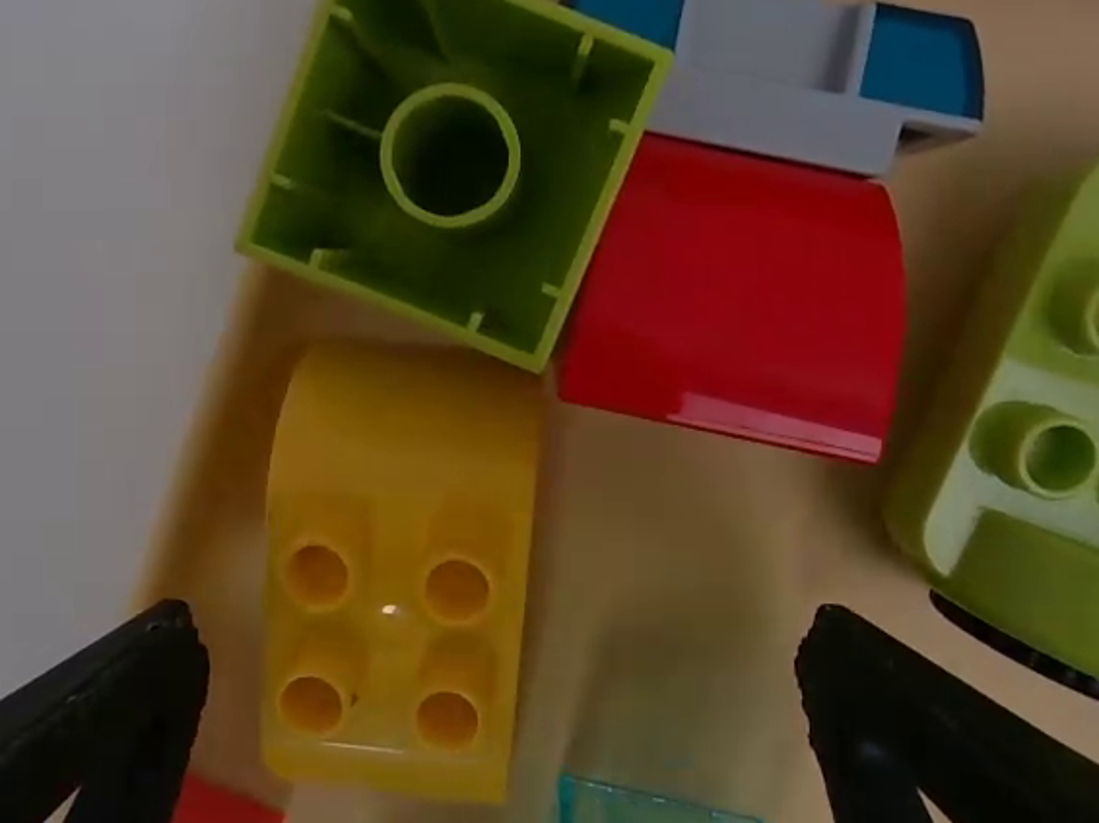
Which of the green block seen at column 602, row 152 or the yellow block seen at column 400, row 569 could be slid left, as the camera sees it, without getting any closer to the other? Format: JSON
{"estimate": "the yellow block"}

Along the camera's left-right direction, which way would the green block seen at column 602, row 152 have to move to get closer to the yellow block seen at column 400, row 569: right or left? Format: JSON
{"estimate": "left"}

